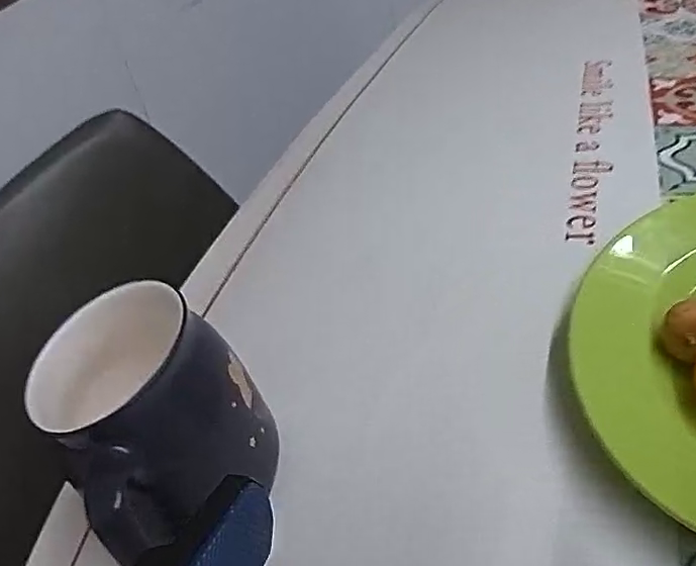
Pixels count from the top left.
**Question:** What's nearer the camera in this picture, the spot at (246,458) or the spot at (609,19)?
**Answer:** The spot at (246,458).

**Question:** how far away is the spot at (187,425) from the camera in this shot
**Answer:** 21 cm.

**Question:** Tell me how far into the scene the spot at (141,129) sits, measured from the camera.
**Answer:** 47 cm.

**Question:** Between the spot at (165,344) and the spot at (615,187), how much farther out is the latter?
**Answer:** 11 cm.

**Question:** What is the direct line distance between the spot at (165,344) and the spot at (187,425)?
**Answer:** 4 cm.

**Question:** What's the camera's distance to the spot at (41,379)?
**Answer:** 23 cm.

